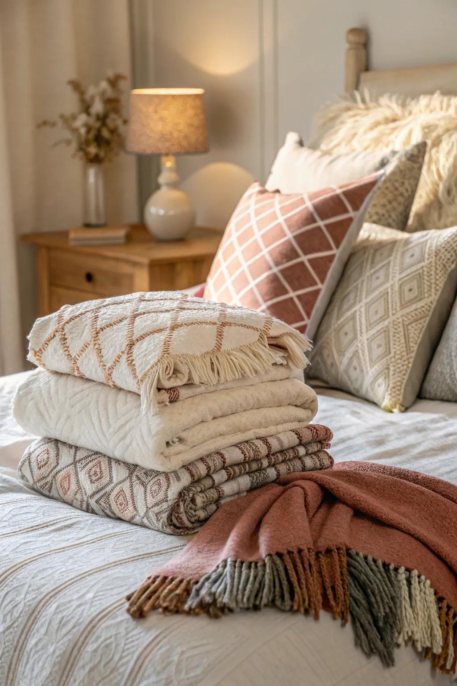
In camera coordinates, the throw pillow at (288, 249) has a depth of 2.7 meters.
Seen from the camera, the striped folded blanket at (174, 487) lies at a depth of 1.9 meters.
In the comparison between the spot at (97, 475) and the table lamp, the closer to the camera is the spot at (97, 475).
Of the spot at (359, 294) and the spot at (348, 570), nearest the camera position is the spot at (348, 570).
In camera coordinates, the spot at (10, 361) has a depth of 4.0 meters.
